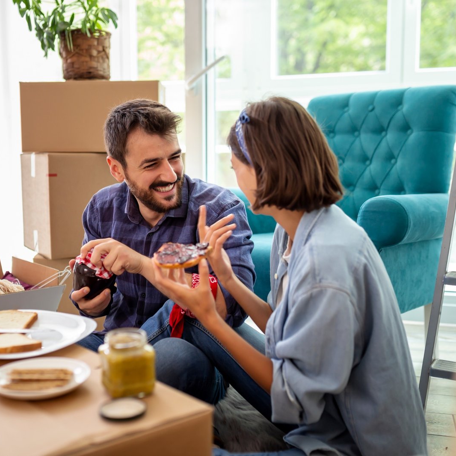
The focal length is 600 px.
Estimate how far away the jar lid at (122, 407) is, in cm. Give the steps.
Opposite edges: (98, 412), (146, 406)
Actual span ≈ 6.4 cm
Apparent span = √((146 - 98)² + (412 - 406)²) = 48 px
Distance from the camera = focal length · actual span / apparent span = 600 · 6.4 / 48 = 80.0 cm
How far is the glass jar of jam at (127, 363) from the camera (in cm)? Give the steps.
Opposite edges: (127, 328), (127, 397)
Actual span ≈ 9.7 cm
Apparent span = 397 - 328 = 69 px
Distance from the camera = focal length · actual span / apparent span = 600 · 9.7 / 69 = 84.3 cm
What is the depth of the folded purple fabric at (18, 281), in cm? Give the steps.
Opposite edges: (3, 274), (32, 288)
Actual span ≈ 10.7 cm
Apparent span = √((32 - 3)² + (288 - 274)²) = 32 px
Distance from the camera = focal length · actual span / apparent span = 600 · 10.7 / 32 = 200.6 cm
